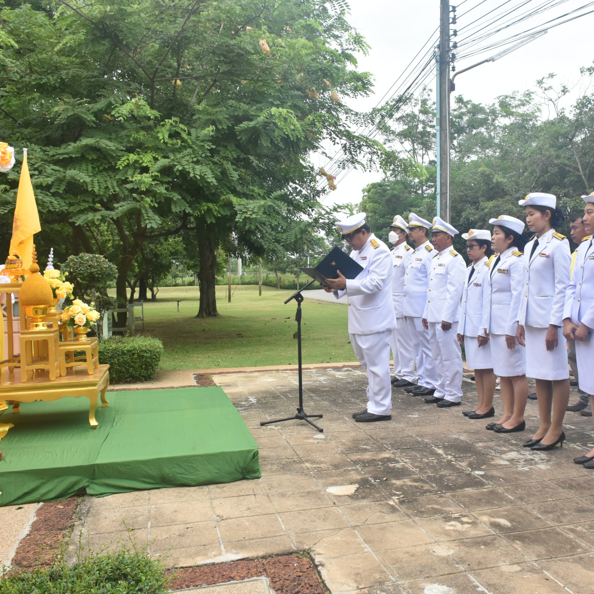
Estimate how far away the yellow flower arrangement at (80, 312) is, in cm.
524.2
